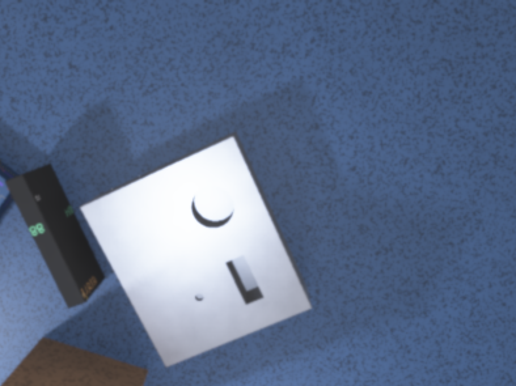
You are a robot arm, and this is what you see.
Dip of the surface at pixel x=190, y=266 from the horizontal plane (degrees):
0
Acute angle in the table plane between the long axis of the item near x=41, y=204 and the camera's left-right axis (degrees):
69
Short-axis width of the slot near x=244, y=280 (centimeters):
1.6
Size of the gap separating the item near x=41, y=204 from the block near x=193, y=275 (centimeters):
2.5
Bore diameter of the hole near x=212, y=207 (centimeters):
3.5
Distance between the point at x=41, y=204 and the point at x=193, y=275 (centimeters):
13.3
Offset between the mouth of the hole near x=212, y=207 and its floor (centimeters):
2.8
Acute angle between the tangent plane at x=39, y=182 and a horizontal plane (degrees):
90
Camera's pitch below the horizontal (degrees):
79
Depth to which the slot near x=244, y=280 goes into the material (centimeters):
3.3
